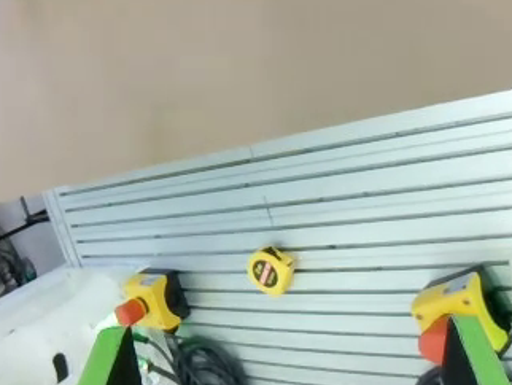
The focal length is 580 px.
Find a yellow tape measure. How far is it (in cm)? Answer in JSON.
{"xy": [272, 268], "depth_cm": 72.0}
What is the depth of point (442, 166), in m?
0.568
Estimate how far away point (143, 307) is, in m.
0.829
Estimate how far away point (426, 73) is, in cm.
40.4
